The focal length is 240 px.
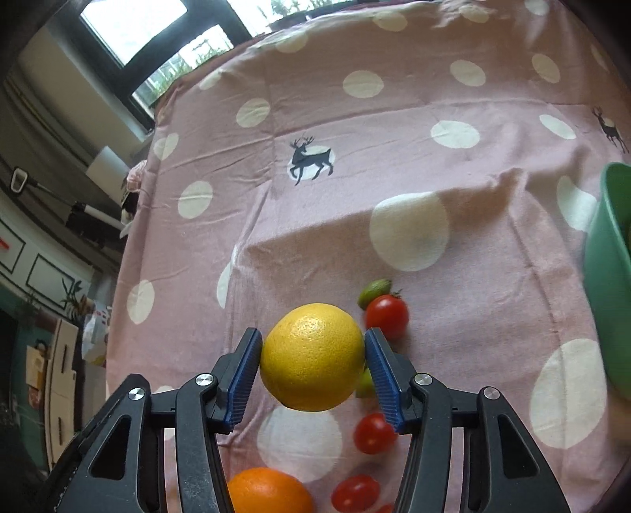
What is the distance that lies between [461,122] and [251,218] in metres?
0.308

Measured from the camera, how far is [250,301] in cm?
20.7

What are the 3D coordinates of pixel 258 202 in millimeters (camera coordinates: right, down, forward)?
(-70, -86, 295)

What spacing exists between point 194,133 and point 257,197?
0.799ft

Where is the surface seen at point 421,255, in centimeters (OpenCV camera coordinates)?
(8.5, -1.2, 18.0)

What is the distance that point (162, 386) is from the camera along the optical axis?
228 millimetres

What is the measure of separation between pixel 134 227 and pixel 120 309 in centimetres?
14.0

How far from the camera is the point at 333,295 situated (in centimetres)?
19.8

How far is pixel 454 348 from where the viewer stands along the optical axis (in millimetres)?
141

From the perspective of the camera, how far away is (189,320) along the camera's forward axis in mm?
260

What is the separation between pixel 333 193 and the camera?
0.810ft

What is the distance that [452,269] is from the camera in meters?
0.165

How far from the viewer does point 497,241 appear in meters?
0.150

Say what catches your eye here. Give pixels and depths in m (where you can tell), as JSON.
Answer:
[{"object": "orange", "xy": [268, 493]}, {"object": "small green fruit", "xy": [372, 293], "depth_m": 0.174}, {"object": "green bowl", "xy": [609, 276]}, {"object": "large yellow citrus fruit", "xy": [311, 357], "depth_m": 0.098}, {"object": "pink dotted cloth", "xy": [394, 158], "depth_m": 0.252}]

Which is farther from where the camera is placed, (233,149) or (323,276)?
(233,149)

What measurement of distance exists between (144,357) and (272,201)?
27.7 cm

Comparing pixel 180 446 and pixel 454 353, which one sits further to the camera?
pixel 454 353

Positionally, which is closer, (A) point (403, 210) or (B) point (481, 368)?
(B) point (481, 368)
